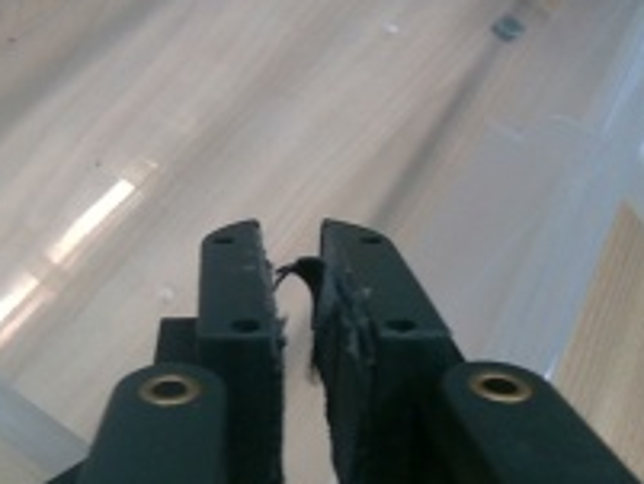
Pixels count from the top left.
Looking at this photo, what's the depth of the point at 411,469?
Approximately 83 mm.
How far back from the lens is the point at 68,8?
Approximately 263 mm.
Distance of the point at 68,8 relative to the point at 411,469?
Approximately 240 mm.
Distance from camera: which is greater, the point at 354,107 or the point at 36,184?
The point at 354,107.
